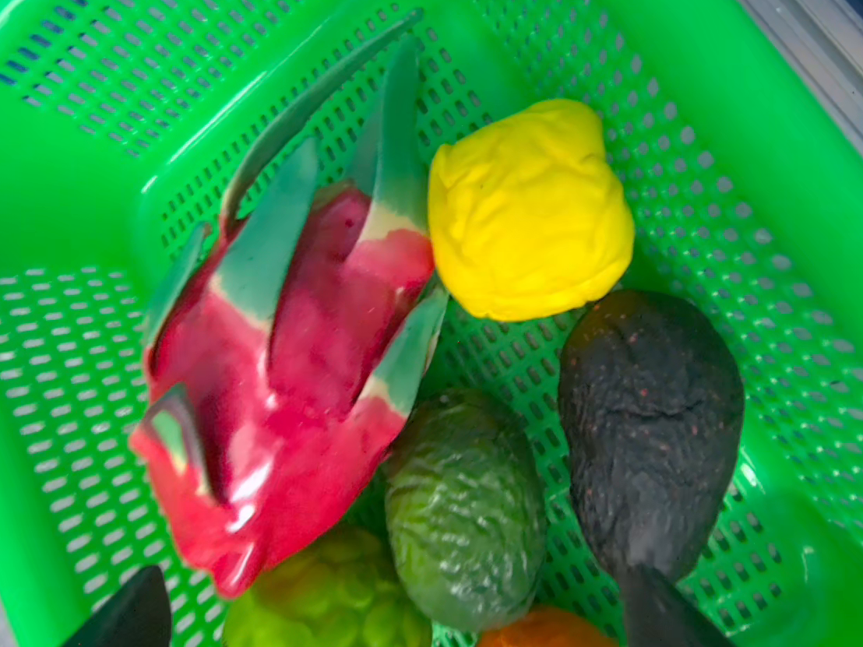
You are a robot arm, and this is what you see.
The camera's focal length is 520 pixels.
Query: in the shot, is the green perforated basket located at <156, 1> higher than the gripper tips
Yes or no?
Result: Yes.
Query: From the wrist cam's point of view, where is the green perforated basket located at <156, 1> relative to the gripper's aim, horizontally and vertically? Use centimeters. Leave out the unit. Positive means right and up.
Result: (-9.6, 9.1)
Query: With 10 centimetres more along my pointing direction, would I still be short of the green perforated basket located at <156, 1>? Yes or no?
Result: Yes.
